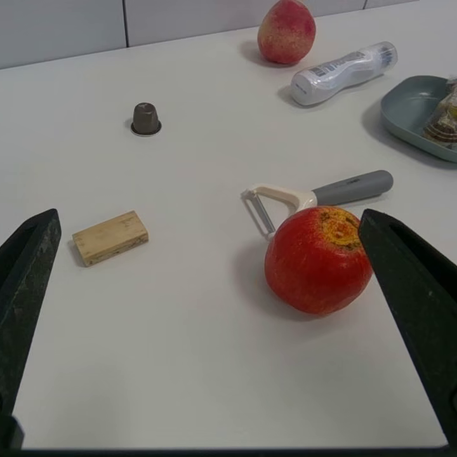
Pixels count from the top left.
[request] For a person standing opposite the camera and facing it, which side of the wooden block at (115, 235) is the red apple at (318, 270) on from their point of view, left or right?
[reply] left
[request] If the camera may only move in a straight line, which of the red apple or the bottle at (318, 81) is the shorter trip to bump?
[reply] the red apple
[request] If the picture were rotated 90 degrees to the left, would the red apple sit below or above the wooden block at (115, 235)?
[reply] above
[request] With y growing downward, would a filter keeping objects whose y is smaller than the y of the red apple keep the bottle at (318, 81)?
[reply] yes
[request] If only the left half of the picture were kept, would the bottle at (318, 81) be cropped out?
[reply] yes
